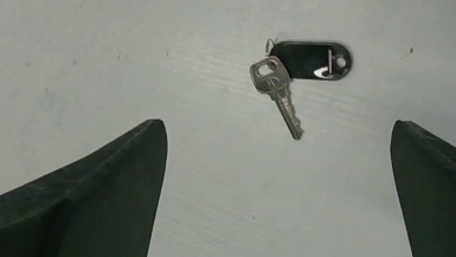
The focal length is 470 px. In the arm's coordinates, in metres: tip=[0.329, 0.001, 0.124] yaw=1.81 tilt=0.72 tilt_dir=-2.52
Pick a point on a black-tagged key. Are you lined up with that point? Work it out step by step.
Black-tagged key: at (308, 60)
Spot straight below the gripper: (347, 64)
Offset right in the image ≈ -0.023 m
Offset up in the image ≈ 0.000 m
Image right, in the arm's axes = (cos(yaw), sin(yaw)) = (cos(1.81), sin(1.81)) = (-0.237, 0.972)
Image up, in the arm's axes = (-sin(yaw), cos(yaw)) = (-0.972, -0.237)
Move = offset right · image right + offset up · image up = -0.023 · (-0.237, 0.972) + 0.000 · (-0.972, -0.237) = (0.005, -0.022) m
New position = tip + move = (0.329, 0.001) + (0.005, -0.022) = (0.334, -0.021) m
Length of the move = √(0.005² + (-0.022)²) = 0.023 m
Lined up (within 0.02 m)? 0.023 ≥ 0.02, so no
